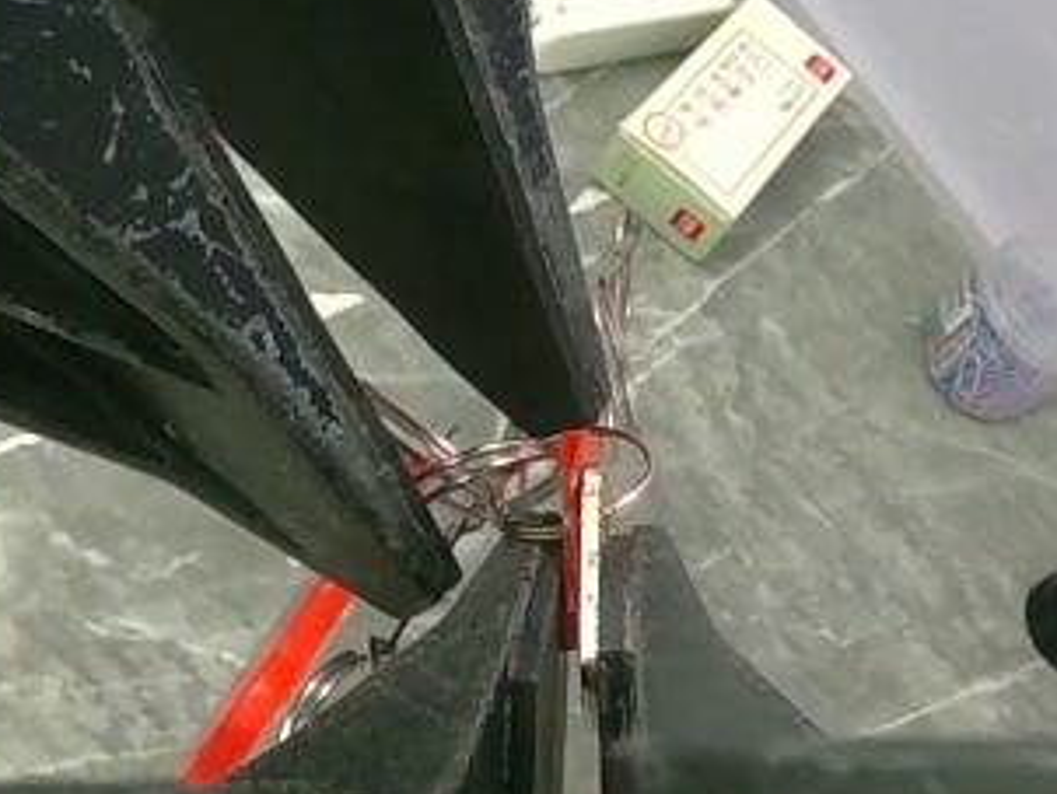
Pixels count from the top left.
gripper opening for the small white box near <736, 110>: 5.3 centimeters
